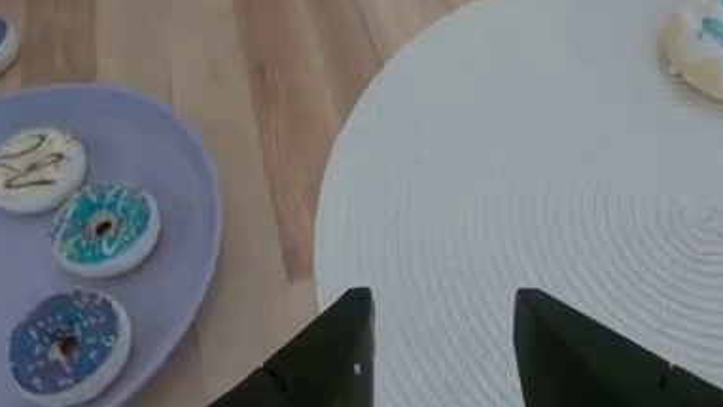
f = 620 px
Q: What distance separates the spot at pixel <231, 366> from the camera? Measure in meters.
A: It's about 0.267 m away.
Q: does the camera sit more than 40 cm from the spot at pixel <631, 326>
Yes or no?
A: No
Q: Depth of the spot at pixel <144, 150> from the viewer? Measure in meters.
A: Looks like 0.320 m.
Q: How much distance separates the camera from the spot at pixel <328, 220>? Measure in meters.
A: Maybe 0.301 m.
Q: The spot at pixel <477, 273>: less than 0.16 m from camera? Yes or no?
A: No
